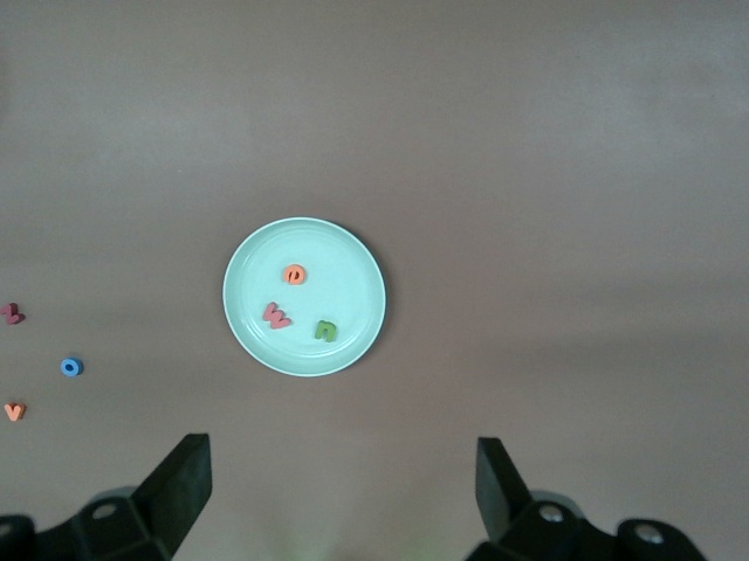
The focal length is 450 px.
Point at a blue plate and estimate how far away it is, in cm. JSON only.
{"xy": [342, 291], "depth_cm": 56.0}
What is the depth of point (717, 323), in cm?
54.2
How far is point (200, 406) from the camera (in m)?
0.611
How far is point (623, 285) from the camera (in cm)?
54.1
